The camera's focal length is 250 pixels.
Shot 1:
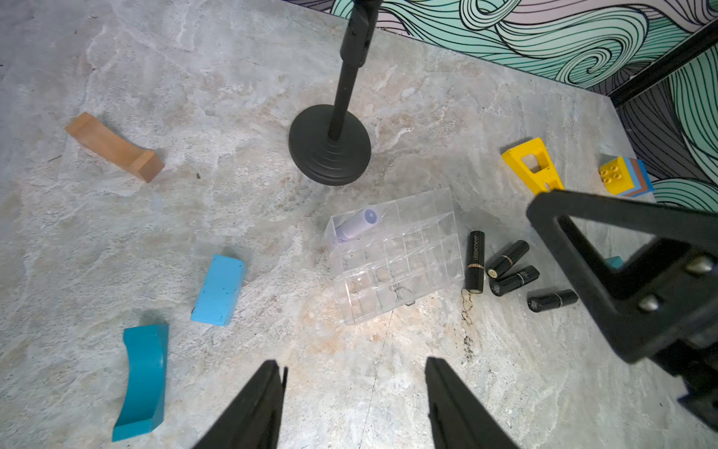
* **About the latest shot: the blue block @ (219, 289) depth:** 23.2 centimeters
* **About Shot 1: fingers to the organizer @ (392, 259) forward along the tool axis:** 20.7 centimeters
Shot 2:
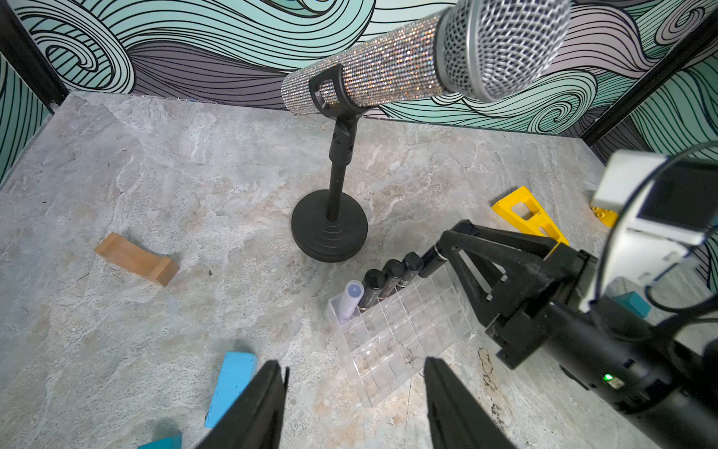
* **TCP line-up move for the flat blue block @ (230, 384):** Left: 11.4 centimeters, down: 13.7 centimeters
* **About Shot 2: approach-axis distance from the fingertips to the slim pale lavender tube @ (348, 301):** 13.7 centimeters
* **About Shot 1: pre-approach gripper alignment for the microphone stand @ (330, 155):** Left: 3.1 centimeters, up: 2.0 centimeters
